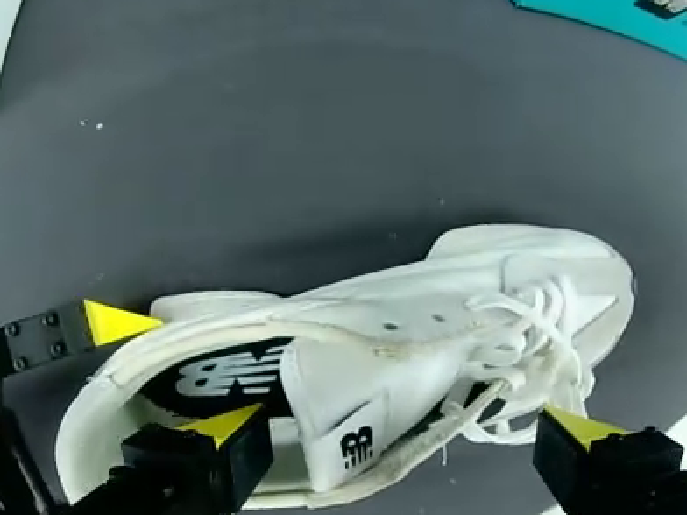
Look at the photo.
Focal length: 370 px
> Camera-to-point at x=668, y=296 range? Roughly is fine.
23 centimetres
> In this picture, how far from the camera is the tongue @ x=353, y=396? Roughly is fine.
10 centimetres
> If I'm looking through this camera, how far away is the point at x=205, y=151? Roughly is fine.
19 centimetres
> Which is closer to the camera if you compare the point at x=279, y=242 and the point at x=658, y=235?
The point at x=279, y=242
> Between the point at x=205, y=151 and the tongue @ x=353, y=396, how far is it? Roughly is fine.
16 centimetres
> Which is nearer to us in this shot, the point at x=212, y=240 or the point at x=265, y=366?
The point at x=265, y=366
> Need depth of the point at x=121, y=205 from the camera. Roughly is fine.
19 centimetres
